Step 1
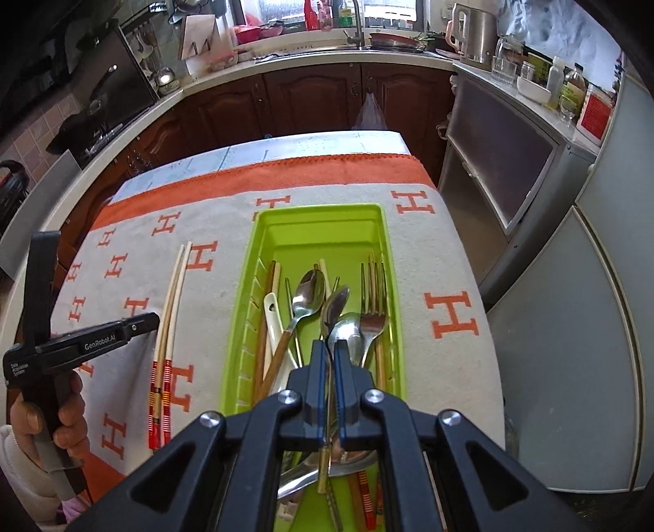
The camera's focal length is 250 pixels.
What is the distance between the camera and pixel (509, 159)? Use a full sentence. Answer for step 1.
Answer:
Relative to the camera, pixel (509, 159) sits at a depth of 46.9 centimeters.
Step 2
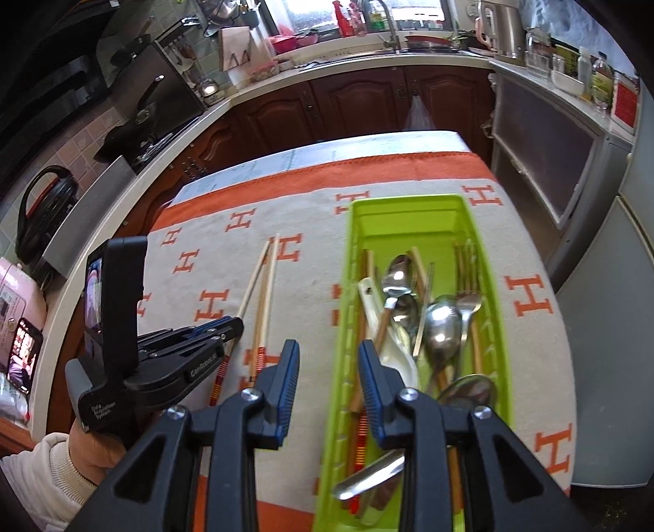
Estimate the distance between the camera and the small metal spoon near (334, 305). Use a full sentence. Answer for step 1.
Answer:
The distance between the lens and the small metal spoon near (334, 305) is 13.5 centimeters.
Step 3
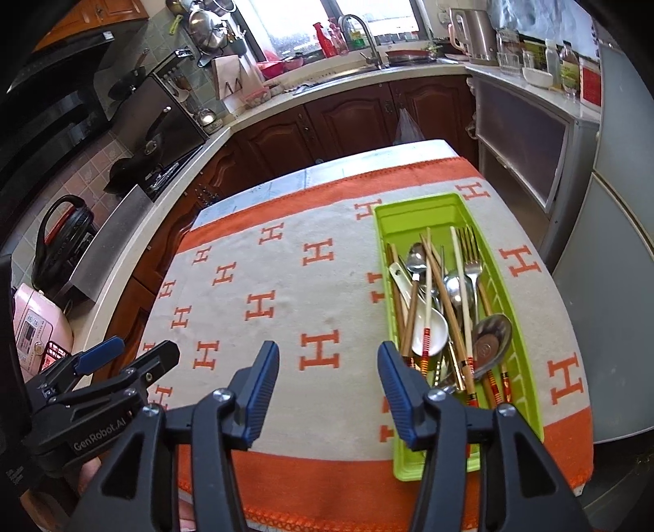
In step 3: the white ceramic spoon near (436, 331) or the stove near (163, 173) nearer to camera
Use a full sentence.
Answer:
Of the white ceramic spoon near (436, 331) and the stove near (163, 173), nearest the camera position is the white ceramic spoon.
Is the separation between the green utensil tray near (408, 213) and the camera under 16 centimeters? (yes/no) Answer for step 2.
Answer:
No
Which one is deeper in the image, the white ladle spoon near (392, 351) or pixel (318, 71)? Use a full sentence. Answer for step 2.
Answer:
Depth comparison of pixel (318, 71) and the white ladle spoon near (392, 351): the farther is pixel (318, 71).
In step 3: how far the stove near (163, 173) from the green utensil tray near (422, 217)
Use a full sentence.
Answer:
Taking depth into account, the stove near (163, 173) and the green utensil tray near (422, 217) are 98.5 centimeters apart.
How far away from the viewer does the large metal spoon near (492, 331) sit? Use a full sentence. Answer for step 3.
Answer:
The picture puts the large metal spoon near (492, 331) at a depth of 18.9 centimeters.
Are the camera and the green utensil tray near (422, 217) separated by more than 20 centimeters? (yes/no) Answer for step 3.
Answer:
Yes
